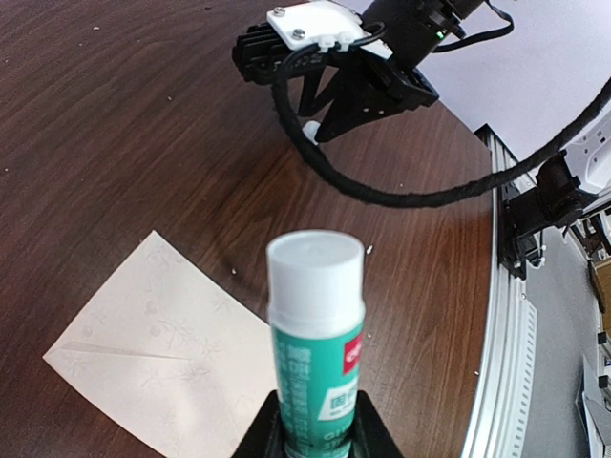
Q: Of the point at x=340, y=106 and the point at x=129, y=358, which lies nearer to the camera? Answer in JSON.
A: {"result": "point at x=129, y=358"}
Q: I need to know which of the point at x=506, y=271 and the point at x=179, y=414 is farther from the camera. Answer in JSON.
A: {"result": "point at x=506, y=271"}
Q: Need the closer of the point at x=581, y=296 and the point at x=492, y=249 to the camera. Answer in JSON.
A: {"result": "point at x=492, y=249"}
Q: From where this photo was taken, how far away is the point at x=196, y=47? Report lengths in centimetres. Answer in JSON.
A: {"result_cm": 28.0}
Q: Kindly provide the distance between the point at x=340, y=106 and the point at x=179, y=414. Report lengths in centimetres. Answer in JSON.
A: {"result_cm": 23.6}
